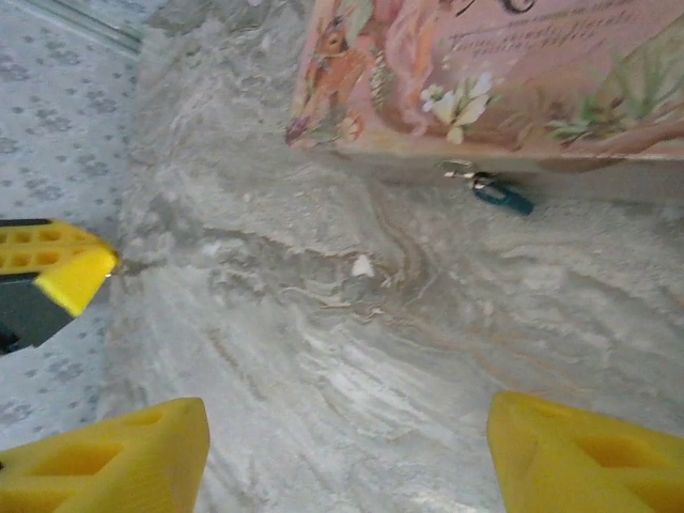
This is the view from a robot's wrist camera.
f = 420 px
[request] How far does the padlock at (x=502, y=193) lie from the point of view of this shot?
[reply] about 21.5 centimetres
[request] Nearer to camera: the box at (x=502, y=75), or the point at (x=140, y=333)?
[reply] the box at (x=502, y=75)
[request] More than 30 centimetres between the camera and the point at (x=161, y=200)?
[reply] yes
[request] Let me know the depth of the point at (x=268, y=478).
[reply] about 37.1 centimetres
